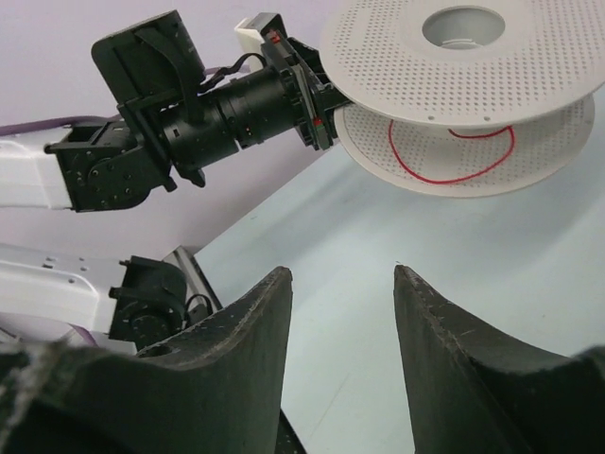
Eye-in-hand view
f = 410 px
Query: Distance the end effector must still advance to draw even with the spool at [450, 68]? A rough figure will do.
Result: approximately 16 cm
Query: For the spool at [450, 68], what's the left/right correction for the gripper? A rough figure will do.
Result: right: 7 cm
